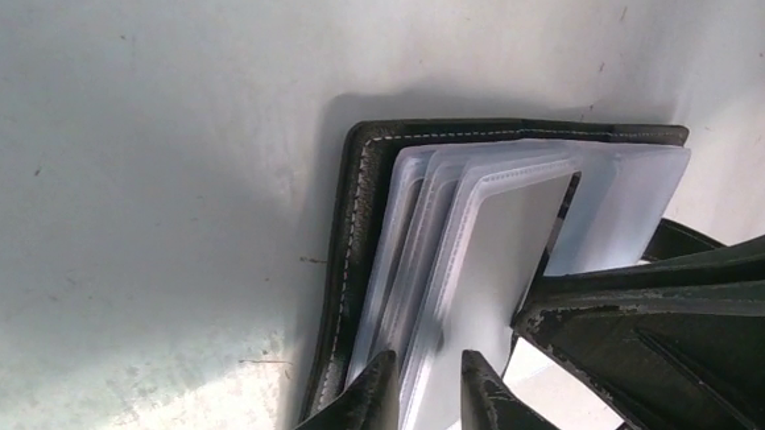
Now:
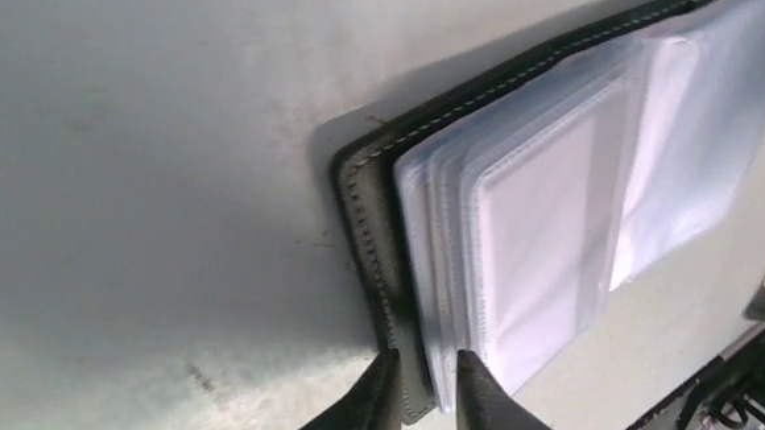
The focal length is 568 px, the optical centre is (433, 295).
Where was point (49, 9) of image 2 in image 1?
[34, 218]
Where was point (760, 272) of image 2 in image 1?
hidden
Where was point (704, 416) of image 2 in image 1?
out of view
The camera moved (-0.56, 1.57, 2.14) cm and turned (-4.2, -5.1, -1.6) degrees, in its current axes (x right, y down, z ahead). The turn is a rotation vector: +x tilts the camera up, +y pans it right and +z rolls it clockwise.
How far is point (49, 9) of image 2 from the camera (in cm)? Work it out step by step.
Match in image 1: (34, 218)
Lens distortion: small
Corrected for the turn = (34, 218) rotated by (4.2, 5.1, 1.6) degrees = (103, 171)
Disparity in y = 171 − 9 = 162 px
Pixels from centre = 171 − 295 = -124 px
Depth = (focal length × move down − pixels from centre × move ahead) / disparity = (568 × 1.57 − (-124) × 2.14) / 162 = (891.76 − (-265.36)) / 162 = 1157.12 / 162 = 7.1 cm
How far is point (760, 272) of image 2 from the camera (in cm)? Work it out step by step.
Match in image 1: hidden, so can't triangulate
Depth ≈ 35.3 cm
